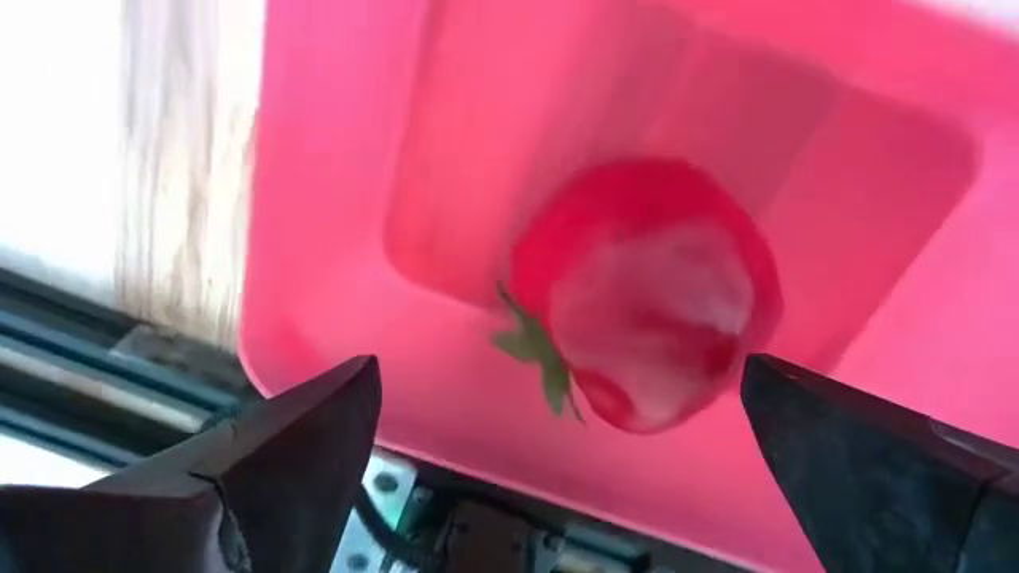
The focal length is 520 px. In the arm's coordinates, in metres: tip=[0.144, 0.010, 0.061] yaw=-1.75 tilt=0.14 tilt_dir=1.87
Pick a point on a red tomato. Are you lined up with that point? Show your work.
Red tomato: at (645, 295)
Going straight down, the gripper lands at: (566, 327)
Error right in the picture: about 0.019 m
Error up in the picture: about 0.008 m
Picture right, in the arm's axes = (cos(yaw), sin(yaw)) = (cos(-1.75), sin(-1.75)) = (-0.178, -0.984)
Picture up, in the arm's axes = (-sin(yaw), cos(yaw)) = (0.984, -0.178)
Move = error right * picture right + error up * picture up = 0.019 * (-0.178, -0.984) + 0.008 * (0.984, -0.178) = (0.004, -0.020) m
Target = tip + move = (0.144, 0.010) + (0.004, -0.020) = (0.148, -0.010) m
Distance to move = sqrt(0.004^2 + (-0.020)^2) = 0.02040 m
Lined up (within 0.02 m)? 0.02040 >= 0.02, so no
